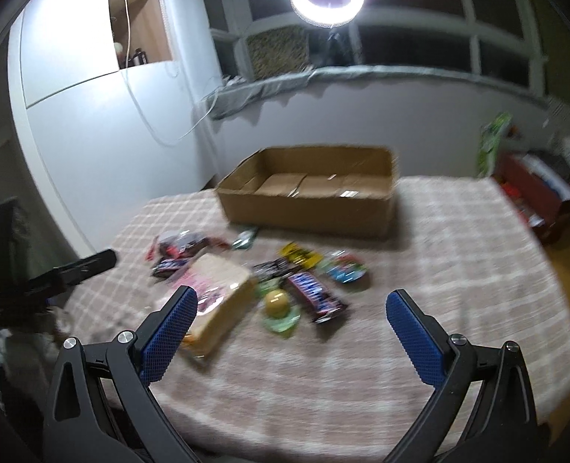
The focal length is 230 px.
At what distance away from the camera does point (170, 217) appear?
0.442 meters

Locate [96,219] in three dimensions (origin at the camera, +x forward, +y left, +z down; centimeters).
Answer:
(40.9, 45.0, -2.5)

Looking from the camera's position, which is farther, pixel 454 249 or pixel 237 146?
pixel 237 146

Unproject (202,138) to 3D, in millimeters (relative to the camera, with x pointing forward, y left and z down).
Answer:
(814, 331, -366)

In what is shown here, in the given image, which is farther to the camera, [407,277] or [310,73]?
[310,73]

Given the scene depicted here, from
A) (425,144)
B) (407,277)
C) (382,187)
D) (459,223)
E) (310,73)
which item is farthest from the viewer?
(425,144)

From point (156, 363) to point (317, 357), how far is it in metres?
0.149

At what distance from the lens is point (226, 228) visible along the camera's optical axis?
36.2 centimetres

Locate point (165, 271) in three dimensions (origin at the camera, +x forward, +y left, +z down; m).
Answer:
(0.284, 0.166, 0.057)

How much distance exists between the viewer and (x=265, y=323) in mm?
216

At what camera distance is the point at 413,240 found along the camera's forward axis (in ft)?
0.828

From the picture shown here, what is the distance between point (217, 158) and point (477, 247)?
2.994 ft

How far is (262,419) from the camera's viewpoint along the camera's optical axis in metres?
0.140

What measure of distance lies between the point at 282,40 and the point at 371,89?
854 millimetres

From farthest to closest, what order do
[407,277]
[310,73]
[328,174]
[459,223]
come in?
[310,73], [328,174], [459,223], [407,277]

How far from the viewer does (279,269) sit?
0.261 meters

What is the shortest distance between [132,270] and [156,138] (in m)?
0.466

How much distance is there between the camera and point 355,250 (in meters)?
0.266

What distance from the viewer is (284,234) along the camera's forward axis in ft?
1.036

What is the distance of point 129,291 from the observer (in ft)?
0.951

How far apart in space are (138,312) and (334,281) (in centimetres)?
26.2

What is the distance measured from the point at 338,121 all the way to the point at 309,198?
0.577 meters

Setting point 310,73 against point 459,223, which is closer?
point 459,223
